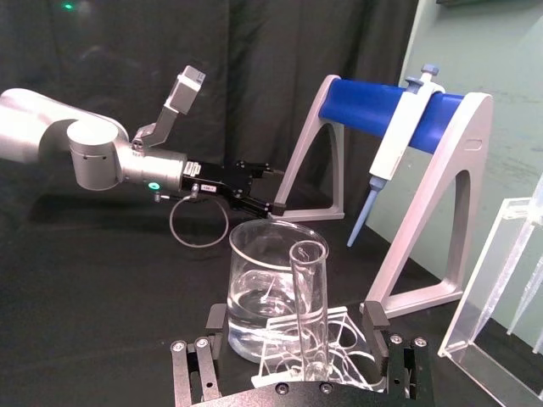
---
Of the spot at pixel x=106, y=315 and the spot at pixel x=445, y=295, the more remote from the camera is the spot at pixel x=445, y=295.
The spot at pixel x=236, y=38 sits 0.82 m from the camera.
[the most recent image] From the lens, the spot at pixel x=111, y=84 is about 0.78 m away.
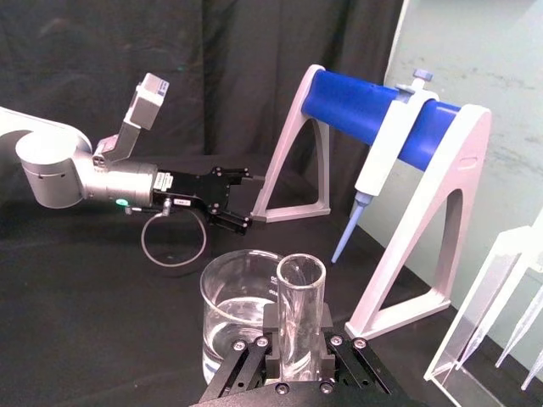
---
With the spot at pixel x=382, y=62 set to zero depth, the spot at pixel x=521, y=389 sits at -0.53 m.
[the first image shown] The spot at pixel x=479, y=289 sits 0.33 m from the camera.
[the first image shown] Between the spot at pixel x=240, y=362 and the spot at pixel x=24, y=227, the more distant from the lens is the spot at pixel x=24, y=227.
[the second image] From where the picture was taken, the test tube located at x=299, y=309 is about 0.12 m away.
